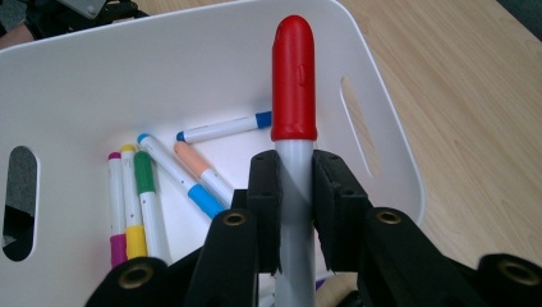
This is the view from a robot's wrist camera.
Estimate the distance from the camera to the spot at column 196, row 236. Close to 27.5 cm.
Quick one: the spot at column 358, row 77 nearer the lens than the spot at column 228, row 184? Yes
Tell me which of the spot at column 349, row 35 and the spot at column 288, row 265 is more distant from the lens. My answer is the spot at column 349, row 35.
How far away from the viewer does the spot at column 164, row 187 sit? 29.1 cm, roughly.
Say the depth of the spot at column 321, row 124. It's about 28.5 cm away.
Compute the norm of the vector from the spot at column 349, row 35 to the spot at column 288, row 265. Approximately 16.1 cm.
What's the as-the-crow-flies distance from the spot at column 228, row 184 to the spot at column 196, row 236? ~5.9 cm
